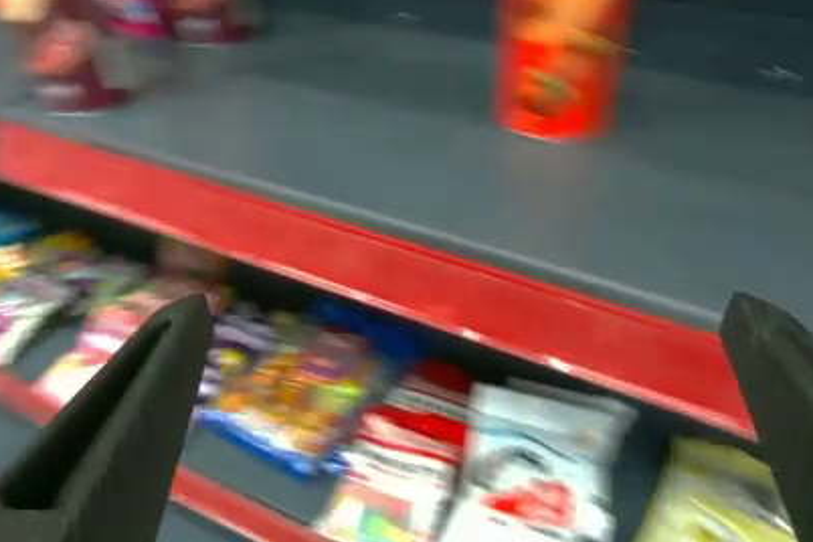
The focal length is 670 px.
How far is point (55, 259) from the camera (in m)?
1.017
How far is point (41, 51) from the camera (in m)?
0.431
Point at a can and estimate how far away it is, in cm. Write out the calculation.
Location: (565, 13)
Edge pixels: (503, 56), (624, 59)
Span in pixels = sqrt((624 - 503)^2 + (59 - 56)^2) = 121 px
Actual span: about 7.3 cm
Distance = focal length * actual span / span in pixels = 670 * 7.3 / 121 = 40.4 cm
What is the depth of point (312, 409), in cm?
75.3
